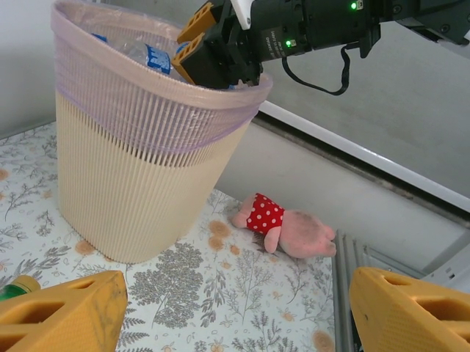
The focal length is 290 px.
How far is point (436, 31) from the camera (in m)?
0.228
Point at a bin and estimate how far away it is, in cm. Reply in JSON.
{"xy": [147, 139], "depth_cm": 30.8}
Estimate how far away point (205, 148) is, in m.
0.347
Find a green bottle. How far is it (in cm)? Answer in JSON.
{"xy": [25, 284], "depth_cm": 32.0}
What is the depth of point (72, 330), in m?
0.066
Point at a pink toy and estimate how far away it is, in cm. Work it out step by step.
Location: (296, 230)
Edge pixels: (238, 212), (335, 251)
Apparent span = √((335 - 238)² + (251 - 212)²) = 105 px
True span ≈ 20.0 cm
Depth = focal length · true span / apparent span = 290 · 20.0 / 105 = 55.2 cm
